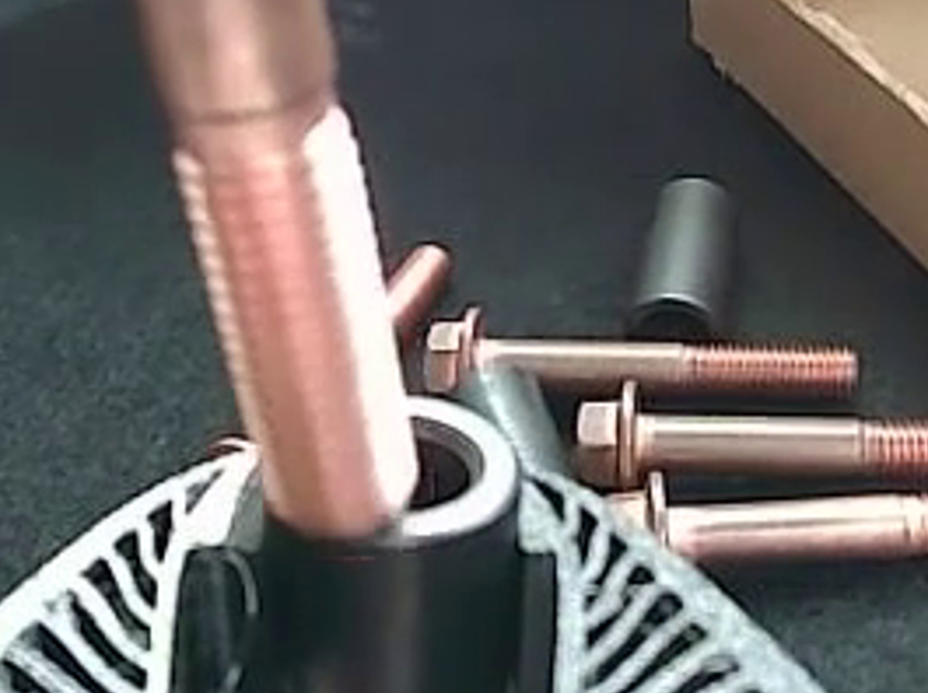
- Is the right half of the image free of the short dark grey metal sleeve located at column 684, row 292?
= no
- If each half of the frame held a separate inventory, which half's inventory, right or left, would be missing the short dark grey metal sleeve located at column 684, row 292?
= left
